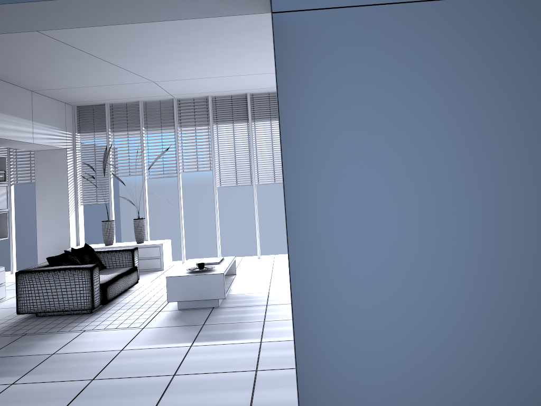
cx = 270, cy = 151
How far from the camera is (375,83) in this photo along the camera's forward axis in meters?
2.36

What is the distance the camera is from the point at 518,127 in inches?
91.4

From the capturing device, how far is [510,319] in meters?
2.26

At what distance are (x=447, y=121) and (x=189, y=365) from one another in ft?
8.69

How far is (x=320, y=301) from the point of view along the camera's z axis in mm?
2297

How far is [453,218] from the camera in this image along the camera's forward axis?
2.30 meters

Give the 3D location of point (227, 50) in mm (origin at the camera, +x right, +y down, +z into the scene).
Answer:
(-544, -1272, 5887)

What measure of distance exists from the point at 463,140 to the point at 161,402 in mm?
2436

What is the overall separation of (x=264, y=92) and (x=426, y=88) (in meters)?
6.49

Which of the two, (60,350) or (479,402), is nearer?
(479,402)

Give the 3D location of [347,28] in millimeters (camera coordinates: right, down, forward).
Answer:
(393, -629, 2383)

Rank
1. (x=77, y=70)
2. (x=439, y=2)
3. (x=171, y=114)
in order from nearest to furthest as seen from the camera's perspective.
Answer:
1. (x=439, y=2)
2. (x=77, y=70)
3. (x=171, y=114)

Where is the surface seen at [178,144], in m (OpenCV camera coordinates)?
(-1.71, -0.13, 8.63)

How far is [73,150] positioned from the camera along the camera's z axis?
28.4 ft

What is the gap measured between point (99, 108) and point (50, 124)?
112cm

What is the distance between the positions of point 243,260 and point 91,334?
4.07 metres

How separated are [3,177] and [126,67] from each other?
264 centimetres

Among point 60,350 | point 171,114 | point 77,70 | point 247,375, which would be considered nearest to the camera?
point 247,375

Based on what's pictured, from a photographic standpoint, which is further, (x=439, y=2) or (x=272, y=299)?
(x=272, y=299)

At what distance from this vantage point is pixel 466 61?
235 cm

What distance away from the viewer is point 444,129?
2.33m

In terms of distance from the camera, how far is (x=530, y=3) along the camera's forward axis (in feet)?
7.74
